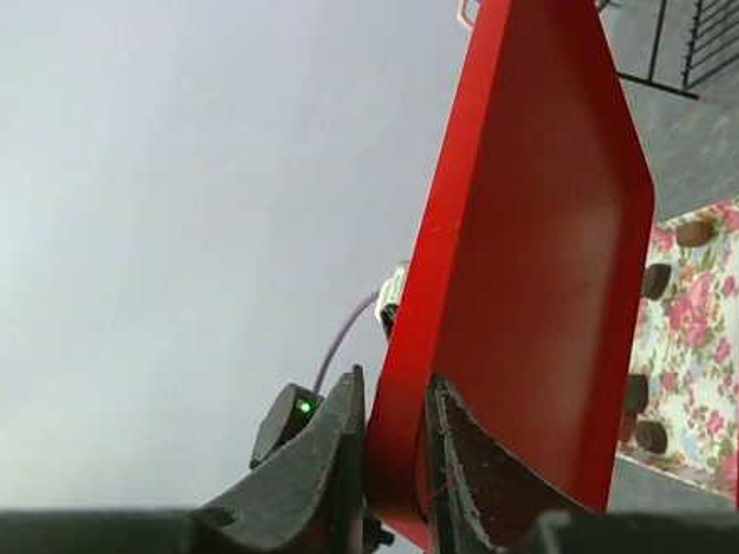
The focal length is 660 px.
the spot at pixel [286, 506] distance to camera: 7.6 centimeters
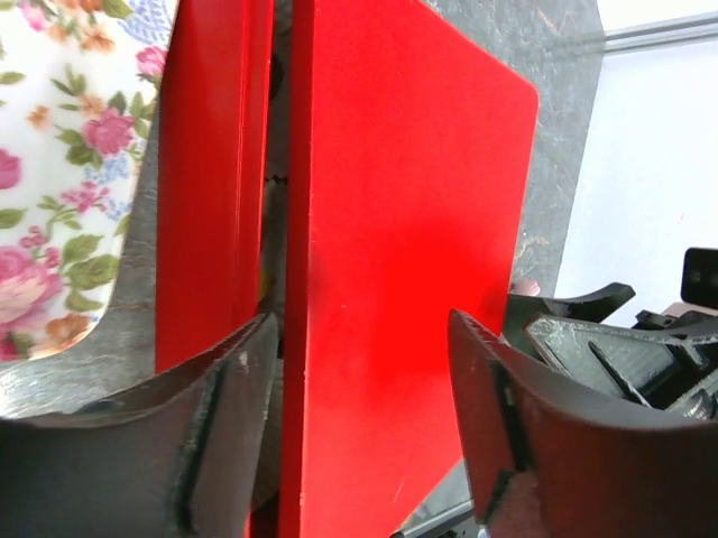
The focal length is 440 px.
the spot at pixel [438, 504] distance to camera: 44.4 centimeters
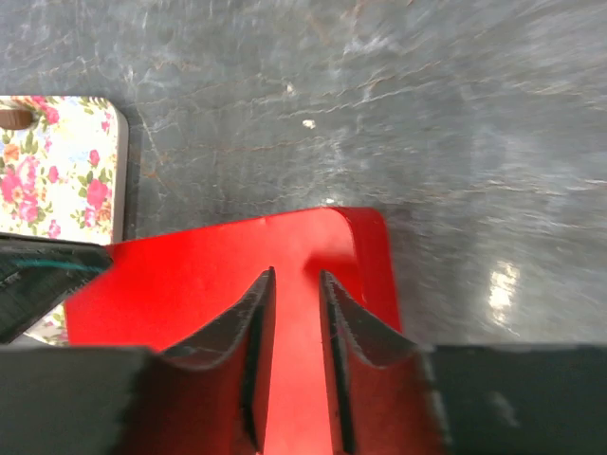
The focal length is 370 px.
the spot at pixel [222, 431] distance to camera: 6.3 centimeters
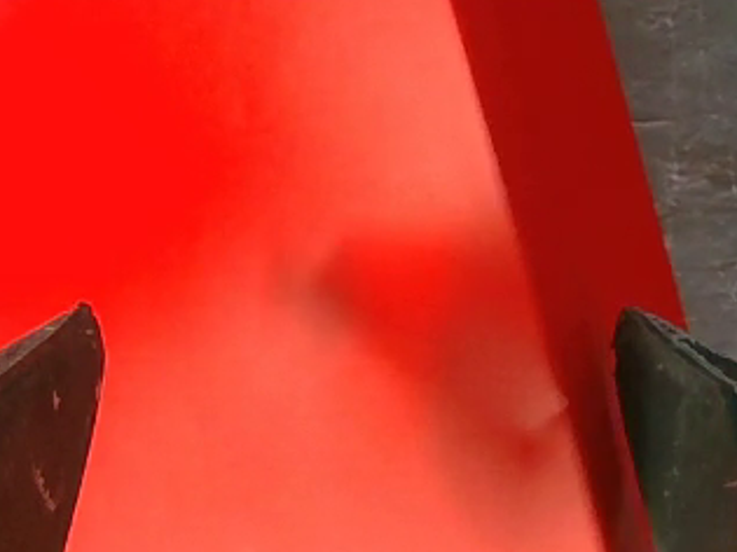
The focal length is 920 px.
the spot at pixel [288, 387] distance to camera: 17.0 centimeters
